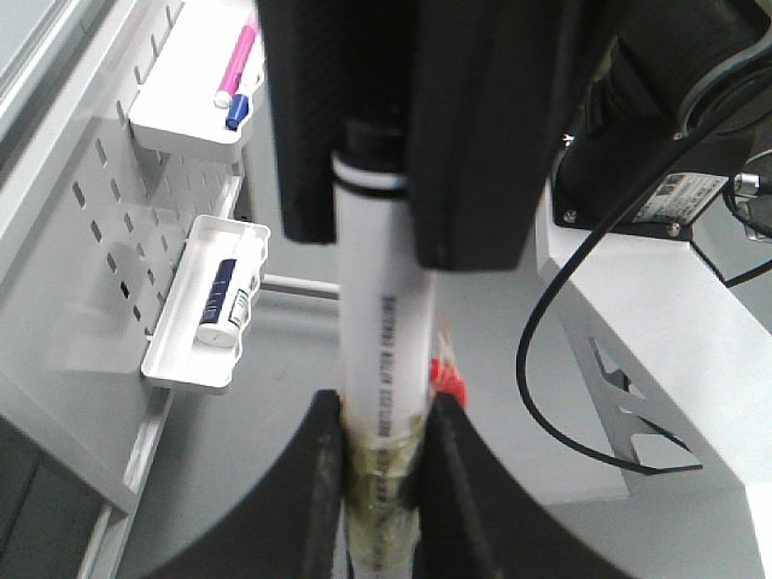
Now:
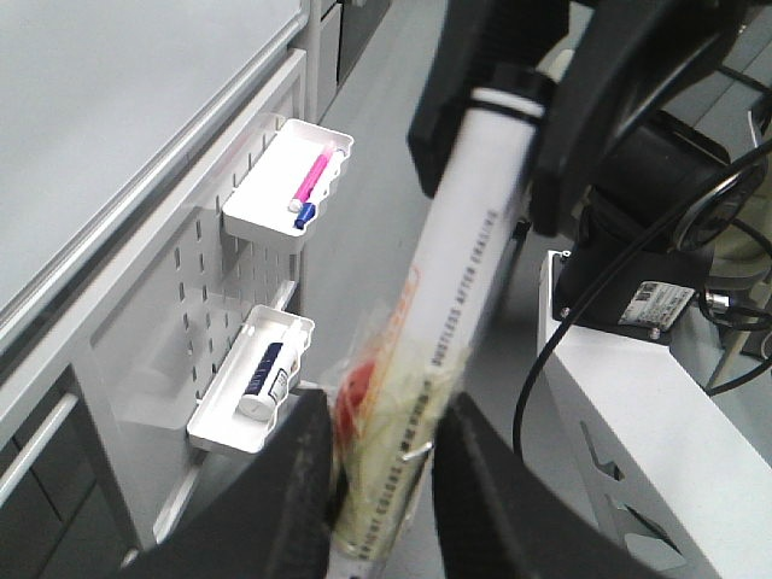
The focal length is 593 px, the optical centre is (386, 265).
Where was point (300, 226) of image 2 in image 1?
[234, 127]
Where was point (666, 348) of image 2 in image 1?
[686, 244]
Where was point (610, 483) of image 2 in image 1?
[620, 395]
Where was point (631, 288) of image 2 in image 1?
[653, 183]
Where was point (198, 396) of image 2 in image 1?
[147, 332]
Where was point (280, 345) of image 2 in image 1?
[233, 262]
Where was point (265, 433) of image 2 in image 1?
[233, 362]
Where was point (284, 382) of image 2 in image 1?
[244, 304]
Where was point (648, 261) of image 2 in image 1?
[676, 150]
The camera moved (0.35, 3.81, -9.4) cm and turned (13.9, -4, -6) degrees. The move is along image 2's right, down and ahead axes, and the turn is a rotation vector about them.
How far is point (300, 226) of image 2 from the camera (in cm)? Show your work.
Same point in image 1: (234, 127)
Lens distortion: small
Corrected for the turn = (234, 127) rotated by (-13.9, 4, 6) degrees = (288, 262)
Disparity in y = 262 - 226 = 36 px
Pixels from centre = 262 - 265 = -3 px
Depth = (focal length × move down - pixels from centre × move ahead) / disparity = (593 × 3.81 - (-3) × (-9.4)) / 36 = (2259.33 - 28.2) / 36 = 2231.13 / 36 = 62.0 cm
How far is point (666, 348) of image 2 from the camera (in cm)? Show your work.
Same point in image 1: (686, 244)
Lens distortion: small
Corrected for the turn = (686, 244) rotated by (-13.9, 4, 6) degrees = (742, 428)
Disparity in y = 428 - 348 = 80 px
Pixels from centre = 428 - 265 = 163 px
Depth = (focal length × move down - pixels from centre × move ahead) / disparity = (593 × 3.81 - 163 × (-9.4)) / 80 = (2259.33 - (-1532.2)) / 80 = 3791.53 / 80 = 47.4 cm
